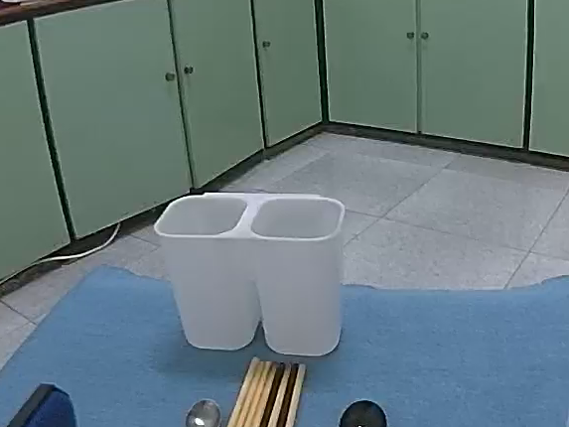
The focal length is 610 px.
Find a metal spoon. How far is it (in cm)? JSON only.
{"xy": [205, 415], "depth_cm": 42.5}
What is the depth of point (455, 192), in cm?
203.4
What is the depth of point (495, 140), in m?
2.285
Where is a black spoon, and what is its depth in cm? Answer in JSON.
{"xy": [364, 425], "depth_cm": 40.4}
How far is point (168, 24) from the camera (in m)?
1.809
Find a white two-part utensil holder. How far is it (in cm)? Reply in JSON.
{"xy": [243, 258], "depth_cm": 46.5}
